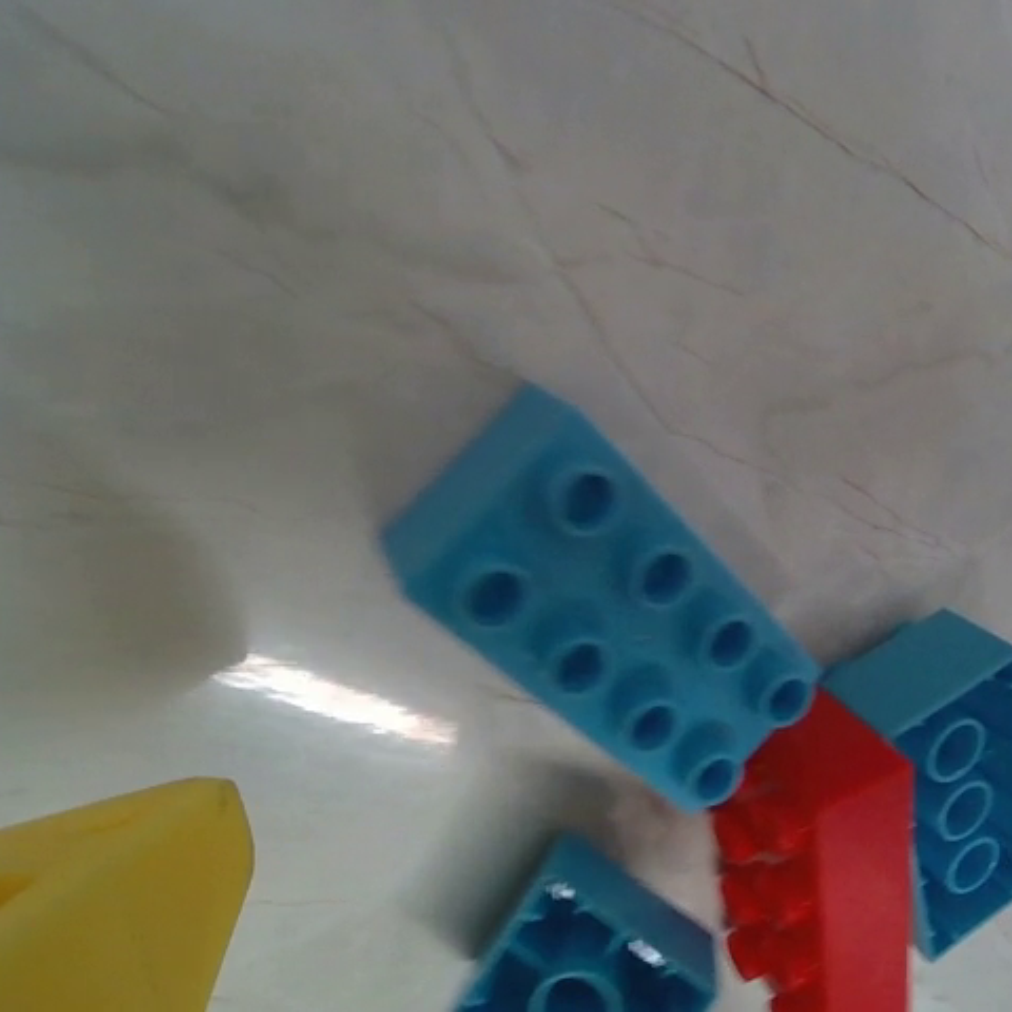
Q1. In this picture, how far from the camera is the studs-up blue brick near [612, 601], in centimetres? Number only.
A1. 11.2

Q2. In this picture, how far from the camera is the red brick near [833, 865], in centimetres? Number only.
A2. 13.0

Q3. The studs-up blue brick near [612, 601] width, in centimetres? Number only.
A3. 3.0

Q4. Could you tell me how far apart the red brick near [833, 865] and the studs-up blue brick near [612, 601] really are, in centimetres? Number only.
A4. 5.9

